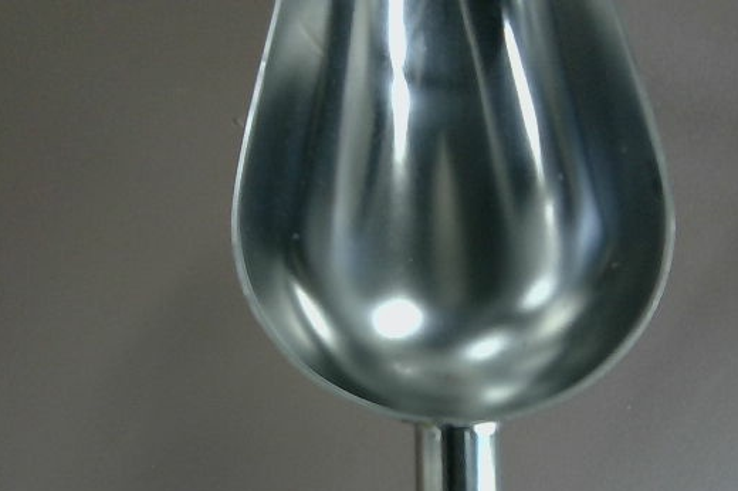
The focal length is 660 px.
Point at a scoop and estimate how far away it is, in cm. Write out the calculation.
Pixel: (453, 220)
Endpoints: (274, 340), (632, 340)
Span in pixels = 632 - 274 = 358 px
Actual span: about 8.8 cm
Distance = focal length * actual span / span in pixels = 660 * 8.8 / 358 = 16.2 cm
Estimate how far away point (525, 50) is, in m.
0.186
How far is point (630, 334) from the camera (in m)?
0.164
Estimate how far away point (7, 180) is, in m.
0.323
